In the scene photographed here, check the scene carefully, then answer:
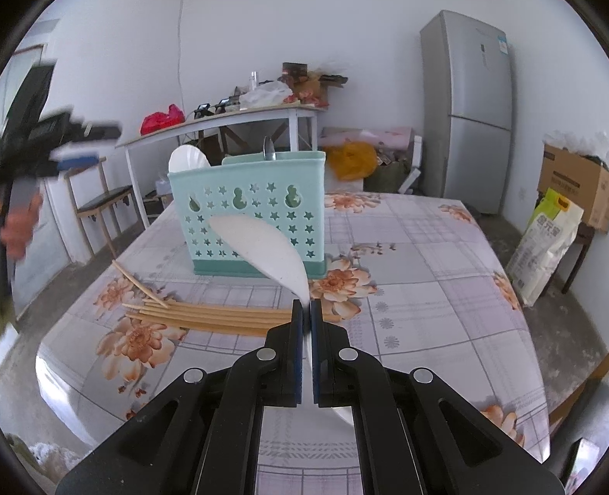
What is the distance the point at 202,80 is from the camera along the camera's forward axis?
183.4 cm

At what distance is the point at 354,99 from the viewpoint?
1.760 meters

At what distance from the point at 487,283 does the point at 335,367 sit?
0.290 meters

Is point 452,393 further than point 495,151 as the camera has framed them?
No

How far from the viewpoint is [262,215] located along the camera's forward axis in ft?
0.831

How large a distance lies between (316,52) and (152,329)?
227.7 cm

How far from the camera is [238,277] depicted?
0.973 feet

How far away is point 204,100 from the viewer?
1.953m

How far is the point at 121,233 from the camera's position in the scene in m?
1.572

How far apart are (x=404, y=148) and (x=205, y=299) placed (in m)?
1.908

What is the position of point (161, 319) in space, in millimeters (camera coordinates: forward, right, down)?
(228, -165, 82)

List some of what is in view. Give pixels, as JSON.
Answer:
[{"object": "caddy", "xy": [250, 212]}]

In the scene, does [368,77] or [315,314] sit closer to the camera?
[315,314]

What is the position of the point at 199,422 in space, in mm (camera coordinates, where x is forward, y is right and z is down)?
(49, -31, 50)

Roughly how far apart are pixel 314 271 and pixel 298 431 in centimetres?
18.4

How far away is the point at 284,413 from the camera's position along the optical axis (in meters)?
0.145

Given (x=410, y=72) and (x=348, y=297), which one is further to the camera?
(x=410, y=72)

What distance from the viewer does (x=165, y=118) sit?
110.1cm
